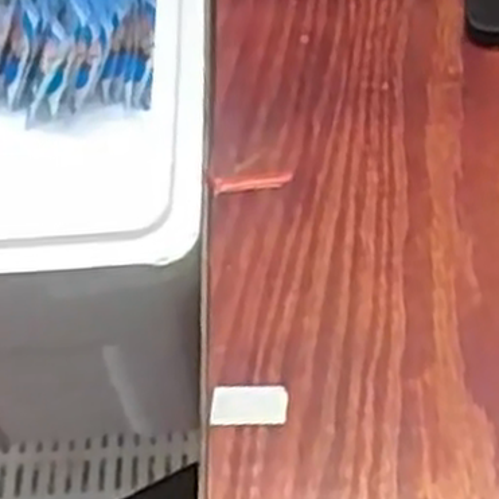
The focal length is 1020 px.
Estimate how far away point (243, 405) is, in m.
0.442
